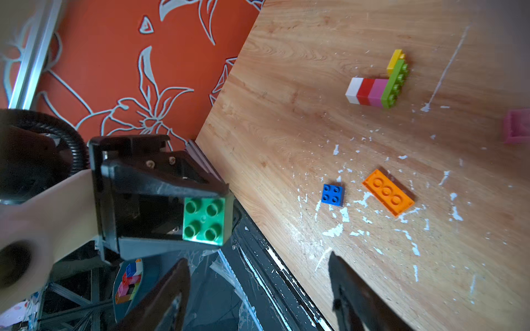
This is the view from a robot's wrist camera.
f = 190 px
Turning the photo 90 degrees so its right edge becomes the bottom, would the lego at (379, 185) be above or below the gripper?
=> Below.
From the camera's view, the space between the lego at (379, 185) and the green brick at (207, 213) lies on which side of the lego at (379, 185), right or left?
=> Left.
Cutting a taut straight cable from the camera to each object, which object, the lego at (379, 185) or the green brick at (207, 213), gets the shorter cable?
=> The green brick.
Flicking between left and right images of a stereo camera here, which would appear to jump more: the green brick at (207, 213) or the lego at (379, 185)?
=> The green brick.
